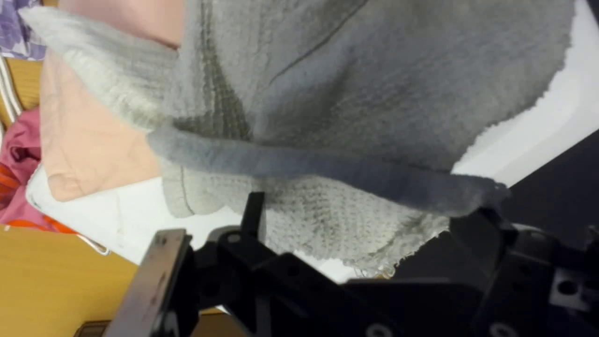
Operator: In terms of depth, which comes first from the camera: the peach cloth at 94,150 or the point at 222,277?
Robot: point at 222,277
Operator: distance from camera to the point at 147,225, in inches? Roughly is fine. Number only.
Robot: 11
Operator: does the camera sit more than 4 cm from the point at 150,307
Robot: Yes
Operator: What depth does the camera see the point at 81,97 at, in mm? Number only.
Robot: 217
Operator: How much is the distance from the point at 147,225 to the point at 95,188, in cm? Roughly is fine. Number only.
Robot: 5
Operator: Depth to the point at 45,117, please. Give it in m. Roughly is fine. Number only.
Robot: 0.23
